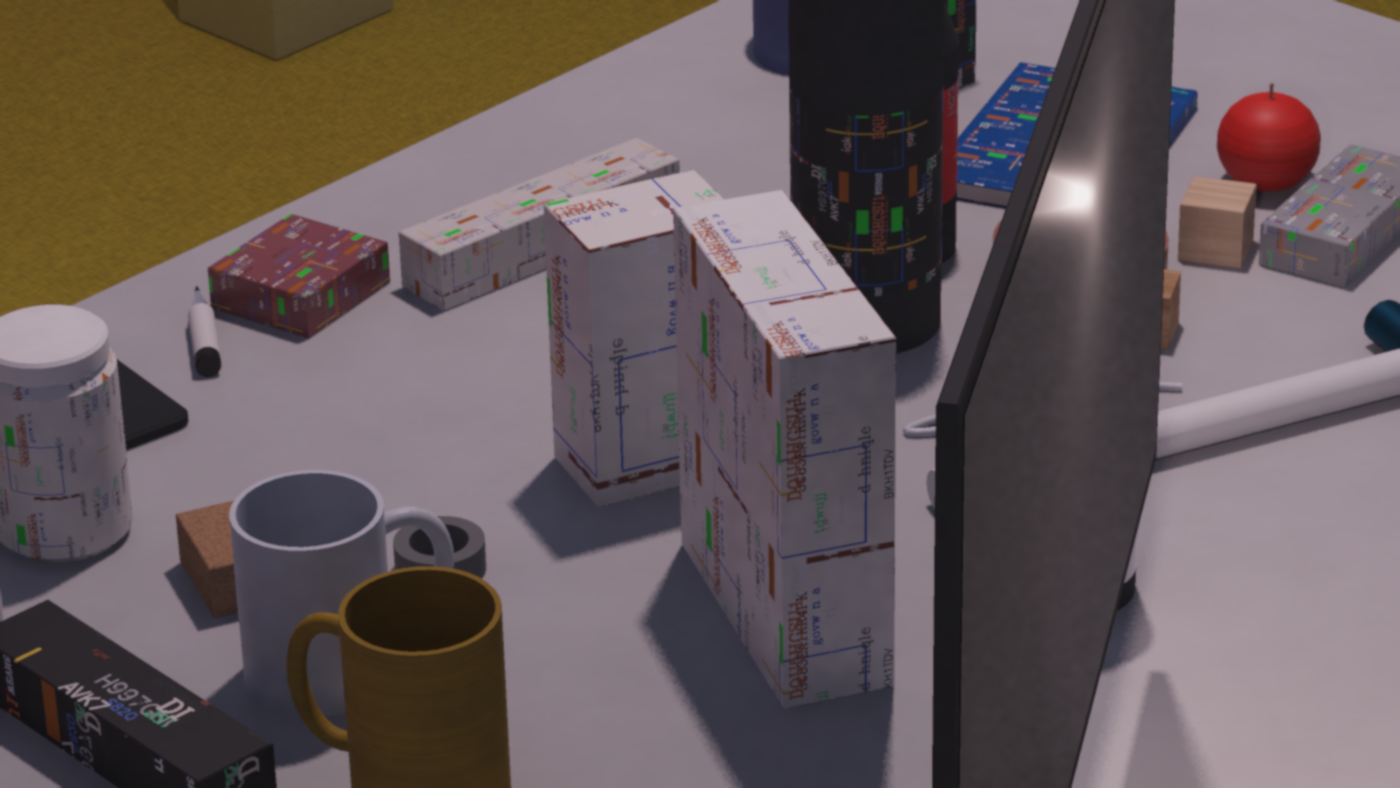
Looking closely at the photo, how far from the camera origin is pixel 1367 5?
454.7cm

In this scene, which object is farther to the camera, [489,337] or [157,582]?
[489,337]

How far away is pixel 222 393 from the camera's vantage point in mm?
2371

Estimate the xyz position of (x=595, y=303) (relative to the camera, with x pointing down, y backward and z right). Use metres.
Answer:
(-0.048, -2.191, -0.055)

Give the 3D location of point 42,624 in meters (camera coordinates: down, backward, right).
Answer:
(0.117, -2.093, -0.333)

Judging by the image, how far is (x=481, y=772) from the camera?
1971 mm

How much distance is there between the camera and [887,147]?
232.6 cm

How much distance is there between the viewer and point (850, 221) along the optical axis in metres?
2.350

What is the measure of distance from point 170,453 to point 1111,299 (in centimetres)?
69.9

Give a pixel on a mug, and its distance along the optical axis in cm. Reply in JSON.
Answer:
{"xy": [414, 681], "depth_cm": 193.2}

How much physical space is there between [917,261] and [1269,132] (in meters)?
0.283

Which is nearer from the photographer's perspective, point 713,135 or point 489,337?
point 489,337

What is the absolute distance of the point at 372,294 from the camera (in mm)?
2469

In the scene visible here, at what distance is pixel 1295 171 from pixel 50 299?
1.787m

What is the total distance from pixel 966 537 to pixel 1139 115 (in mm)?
470

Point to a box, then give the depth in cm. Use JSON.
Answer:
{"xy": [299, 275], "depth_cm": 243.3}

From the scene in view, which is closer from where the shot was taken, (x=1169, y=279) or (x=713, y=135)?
(x=1169, y=279)

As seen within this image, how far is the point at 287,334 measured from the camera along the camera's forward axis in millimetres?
2430

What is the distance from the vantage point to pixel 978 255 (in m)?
2.498
